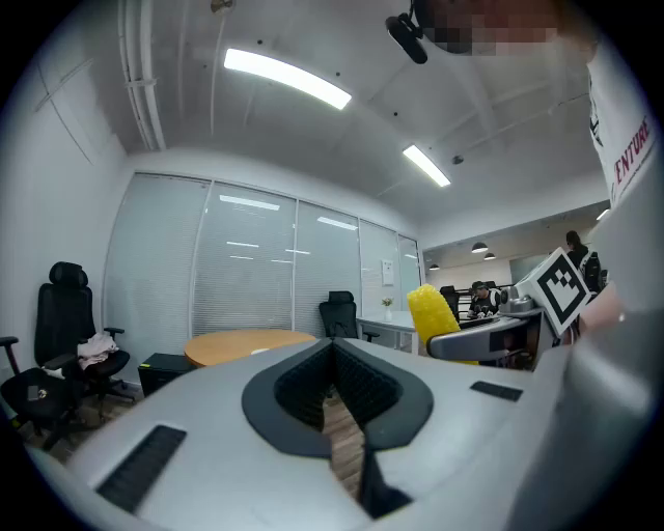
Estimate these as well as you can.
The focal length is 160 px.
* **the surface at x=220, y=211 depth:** 151.0 centimetres
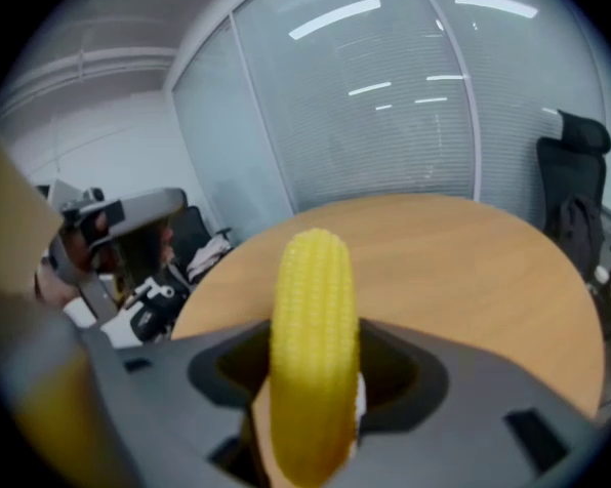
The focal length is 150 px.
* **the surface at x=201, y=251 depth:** 143.5 centimetres
